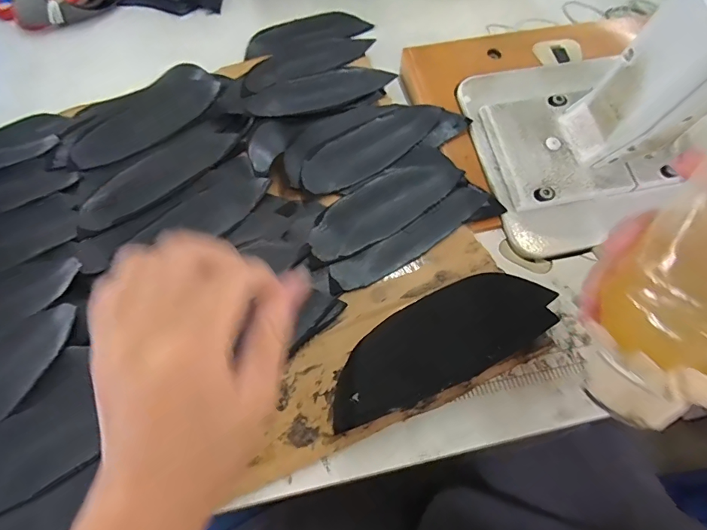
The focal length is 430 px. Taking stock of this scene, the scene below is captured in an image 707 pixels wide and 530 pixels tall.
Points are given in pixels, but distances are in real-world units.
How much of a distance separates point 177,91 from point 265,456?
0.310 meters

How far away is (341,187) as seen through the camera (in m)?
0.344

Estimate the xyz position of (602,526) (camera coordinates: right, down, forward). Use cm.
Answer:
(20.6, 21.7, 35.0)

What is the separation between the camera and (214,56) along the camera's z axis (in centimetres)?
43.0

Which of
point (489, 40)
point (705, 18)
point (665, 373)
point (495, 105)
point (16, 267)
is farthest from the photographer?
point (489, 40)

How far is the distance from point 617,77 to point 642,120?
3.6 cm

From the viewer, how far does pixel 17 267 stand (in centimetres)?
30.3

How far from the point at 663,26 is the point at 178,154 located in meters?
0.352

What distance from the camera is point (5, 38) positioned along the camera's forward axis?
44.2cm

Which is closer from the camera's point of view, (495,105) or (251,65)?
(495,105)

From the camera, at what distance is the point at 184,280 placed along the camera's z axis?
0.171 m

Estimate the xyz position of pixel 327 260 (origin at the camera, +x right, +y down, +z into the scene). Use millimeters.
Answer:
(-19, -3, 314)

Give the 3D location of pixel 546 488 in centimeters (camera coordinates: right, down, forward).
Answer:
(17.0, 19.7, 37.4)

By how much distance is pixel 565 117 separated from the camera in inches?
13.88

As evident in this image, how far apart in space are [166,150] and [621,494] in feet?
1.562

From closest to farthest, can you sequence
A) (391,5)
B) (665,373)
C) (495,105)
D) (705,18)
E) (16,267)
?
(665,373), (705,18), (16,267), (495,105), (391,5)

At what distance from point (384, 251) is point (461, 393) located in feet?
0.373

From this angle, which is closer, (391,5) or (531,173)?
(531,173)

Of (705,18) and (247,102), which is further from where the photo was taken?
(247,102)

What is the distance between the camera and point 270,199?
335mm

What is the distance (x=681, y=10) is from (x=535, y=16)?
26.3 cm

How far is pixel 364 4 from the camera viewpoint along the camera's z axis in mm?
470

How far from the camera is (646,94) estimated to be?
28.7 cm
